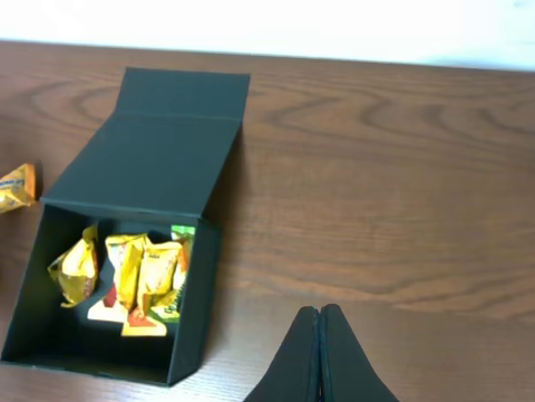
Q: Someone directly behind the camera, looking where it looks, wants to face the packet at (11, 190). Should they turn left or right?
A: left
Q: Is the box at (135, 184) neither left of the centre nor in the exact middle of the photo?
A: no
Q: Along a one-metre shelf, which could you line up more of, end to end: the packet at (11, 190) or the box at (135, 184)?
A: the packet
